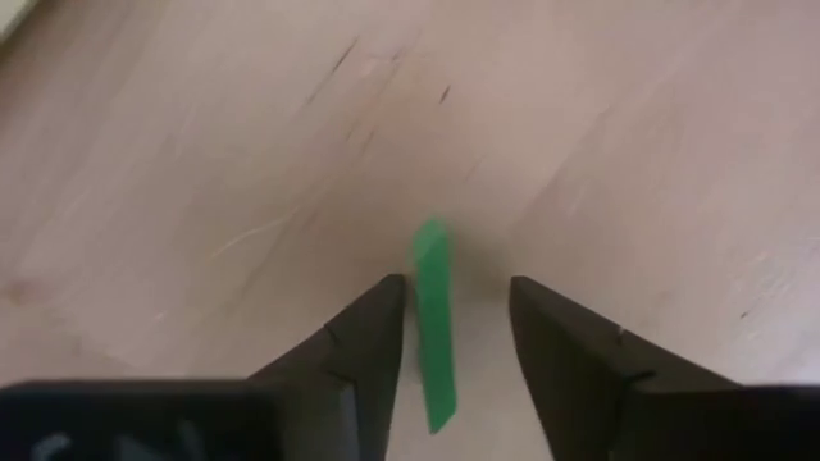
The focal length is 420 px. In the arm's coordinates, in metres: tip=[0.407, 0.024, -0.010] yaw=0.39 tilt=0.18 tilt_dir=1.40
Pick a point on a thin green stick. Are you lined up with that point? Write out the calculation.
Thin green stick: at (433, 319)
Where the gripper would land: (449, 297)
Gap right in the image ≈ -0.005 m
Gap up in the image ≈ -0.004 m
Image right, in the arm's axes = (cos(yaw), sin(yaw)) = (cos(0.39), sin(0.39)) = (0.925, 0.380)
Image up, in the arm's axes = (-sin(yaw), cos(yaw)) = (-0.380, 0.925)
Move = gap right × image right + gap up × image up = -0.005 × (0.925, 0.380) + (-0.004) × (-0.380, 0.925) = (-0.003, -0.006) m
Goal = tip + move = (0.407, 0.024) + (-0.003, -0.006) = (0.404, 0.018) m
Distance to move = √((-0.003)² + (-0.006)²) = 0.007 m
Lined up (within 0.02 m)? 0.007 < 0.02, so yes
